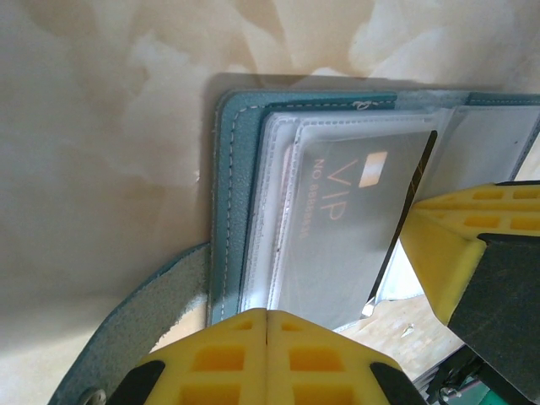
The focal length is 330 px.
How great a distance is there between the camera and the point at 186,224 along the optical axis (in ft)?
0.287

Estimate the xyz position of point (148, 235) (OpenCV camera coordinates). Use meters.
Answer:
(-0.029, 0.008, 0.083)

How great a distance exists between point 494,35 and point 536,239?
0.077 m

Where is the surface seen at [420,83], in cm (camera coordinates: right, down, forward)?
(5.2, -4.1, 11.1)

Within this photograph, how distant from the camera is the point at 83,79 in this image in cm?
6.0

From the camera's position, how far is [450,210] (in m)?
0.123

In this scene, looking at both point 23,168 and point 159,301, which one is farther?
point 159,301

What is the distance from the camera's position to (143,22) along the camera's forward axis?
2.39 inches

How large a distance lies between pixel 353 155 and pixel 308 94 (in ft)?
0.084

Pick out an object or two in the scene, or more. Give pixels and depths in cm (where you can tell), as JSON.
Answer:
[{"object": "card holder", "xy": [229, 212], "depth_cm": 8.9}, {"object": "dark VIP card", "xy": [337, 219], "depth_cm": 11.1}, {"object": "clear sleeve", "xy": [278, 152]}]

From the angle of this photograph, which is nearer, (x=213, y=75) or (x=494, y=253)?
(x=213, y=75)

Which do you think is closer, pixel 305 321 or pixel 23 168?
pixel 23 168

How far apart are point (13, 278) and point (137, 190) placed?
0.104 ft

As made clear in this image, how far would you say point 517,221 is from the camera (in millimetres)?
105

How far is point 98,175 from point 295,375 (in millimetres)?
56

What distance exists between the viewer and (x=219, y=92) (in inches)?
2.96

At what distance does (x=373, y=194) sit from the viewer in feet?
0.380

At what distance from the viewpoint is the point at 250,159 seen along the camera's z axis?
0.084 m
